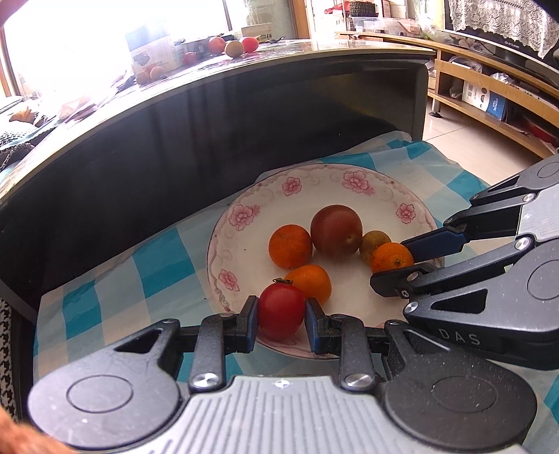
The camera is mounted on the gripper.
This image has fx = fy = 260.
**Question:** Depth reading at the red tomato at (281, 310)? A rough figure will do.
**Answer:** around 5 inches

**Question:** How far is the dark red fruit at (336, 230) from where the picture was taken? A rough figure will do.
**Answer:** around 7 inches

**Question:** The dark glossy table at (139, 147) — depth? A rough figure will do.
**Answer:** around 7 inches

**Question:** How far away does the blue-and-white checked cloth at (115, 279) sit from the point where this was shot? A rough figure will do.
**Answer:** around 9 inches

